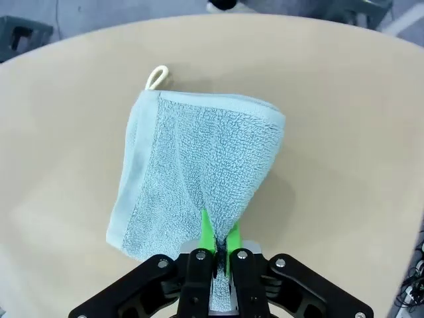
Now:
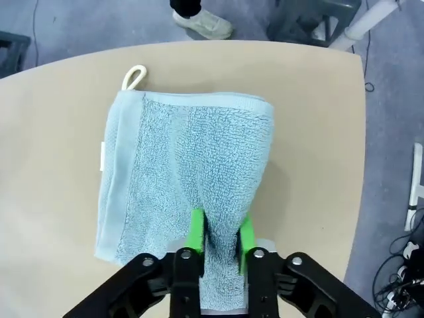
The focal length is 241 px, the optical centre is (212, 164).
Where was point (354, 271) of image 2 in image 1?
hidden
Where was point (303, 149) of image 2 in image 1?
[390, 120]
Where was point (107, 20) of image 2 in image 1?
[136, 9]
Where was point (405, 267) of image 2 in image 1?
[422, 261]
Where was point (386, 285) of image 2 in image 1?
[405, 279]
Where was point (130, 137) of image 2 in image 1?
moved
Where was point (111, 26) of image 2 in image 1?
[140, 15]
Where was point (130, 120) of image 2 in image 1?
moved
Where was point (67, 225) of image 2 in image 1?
hidden
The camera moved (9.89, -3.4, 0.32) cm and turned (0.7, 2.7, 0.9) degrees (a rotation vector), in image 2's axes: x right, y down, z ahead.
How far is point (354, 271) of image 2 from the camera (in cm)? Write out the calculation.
Match in image 1: hidden, so can't triangulate
Depth ≈ 112.1 cm
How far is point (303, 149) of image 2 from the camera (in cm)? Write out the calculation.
Match in image 1: (390, 120)
Lens distortion: too large to triangulate
Depth ≈ 21.7 cm
